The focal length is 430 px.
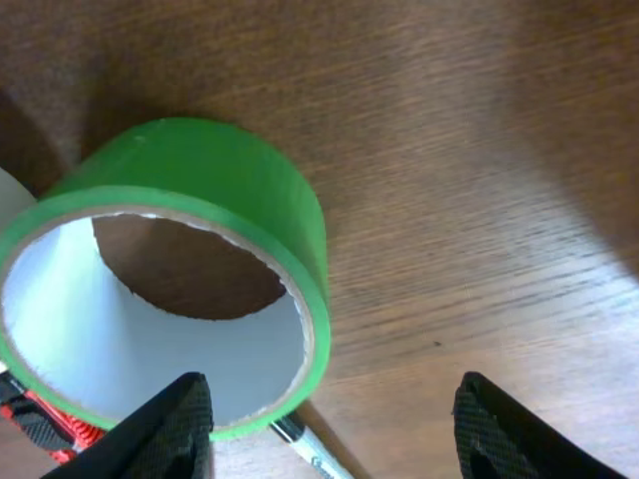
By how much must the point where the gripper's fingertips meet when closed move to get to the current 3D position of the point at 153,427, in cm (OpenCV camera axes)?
(-2.9, -0.4, -2.6)

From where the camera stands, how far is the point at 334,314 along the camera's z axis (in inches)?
7.04

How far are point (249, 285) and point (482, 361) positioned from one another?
11.1 centimetres

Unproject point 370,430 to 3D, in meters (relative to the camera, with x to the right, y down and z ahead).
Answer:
(0.026, 0.098, 0.220)

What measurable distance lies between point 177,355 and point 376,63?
124 mm

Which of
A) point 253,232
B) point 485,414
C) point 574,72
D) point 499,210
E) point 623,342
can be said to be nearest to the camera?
point 485,414

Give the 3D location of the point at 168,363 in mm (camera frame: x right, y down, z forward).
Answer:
(-55, 45, 159)

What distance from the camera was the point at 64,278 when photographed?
0.472 ft

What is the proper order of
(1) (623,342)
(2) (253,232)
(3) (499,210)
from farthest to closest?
(1) (623,342), (3) (499,210), (2) (253,232)

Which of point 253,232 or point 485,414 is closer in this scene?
point 485,414

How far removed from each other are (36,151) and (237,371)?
9.9cm

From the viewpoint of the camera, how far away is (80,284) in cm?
15.1

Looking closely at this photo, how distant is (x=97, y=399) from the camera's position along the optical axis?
13.8cm

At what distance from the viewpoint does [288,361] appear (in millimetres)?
135

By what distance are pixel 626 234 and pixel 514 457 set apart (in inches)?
5.27

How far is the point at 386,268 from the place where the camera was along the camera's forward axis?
0.167m

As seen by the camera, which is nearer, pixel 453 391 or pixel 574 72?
pixel 574 72

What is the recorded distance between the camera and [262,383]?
139mm

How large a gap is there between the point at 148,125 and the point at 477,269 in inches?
5.01

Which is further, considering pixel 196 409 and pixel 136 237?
pixel 136 237

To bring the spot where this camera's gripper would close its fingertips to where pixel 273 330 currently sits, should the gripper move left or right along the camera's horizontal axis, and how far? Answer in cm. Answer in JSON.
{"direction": "left", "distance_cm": 2.0}

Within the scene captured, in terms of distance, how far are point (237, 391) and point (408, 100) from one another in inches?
4.29

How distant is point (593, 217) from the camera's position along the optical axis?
0.508ft

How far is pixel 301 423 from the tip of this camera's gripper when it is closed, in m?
0.127

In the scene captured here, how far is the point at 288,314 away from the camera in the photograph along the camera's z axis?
0.526 ft

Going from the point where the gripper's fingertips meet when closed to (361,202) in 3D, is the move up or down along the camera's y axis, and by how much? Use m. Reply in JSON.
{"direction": "up", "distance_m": 0.047}

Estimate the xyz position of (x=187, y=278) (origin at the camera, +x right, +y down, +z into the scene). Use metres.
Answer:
(-0.051, 0.015, 0.170)
